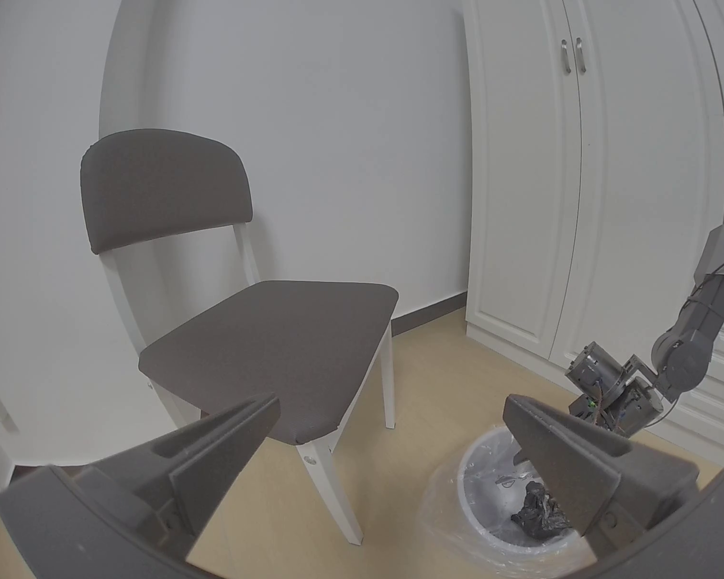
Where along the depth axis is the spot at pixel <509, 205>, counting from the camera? Its depth is about 713 millimetres.
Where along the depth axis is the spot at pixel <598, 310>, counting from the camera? Its depth is about 520 millimetres.
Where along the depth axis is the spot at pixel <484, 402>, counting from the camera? Its depth is about 706 millimetres.
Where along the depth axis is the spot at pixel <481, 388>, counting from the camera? Its depth is about 762 millimetres.
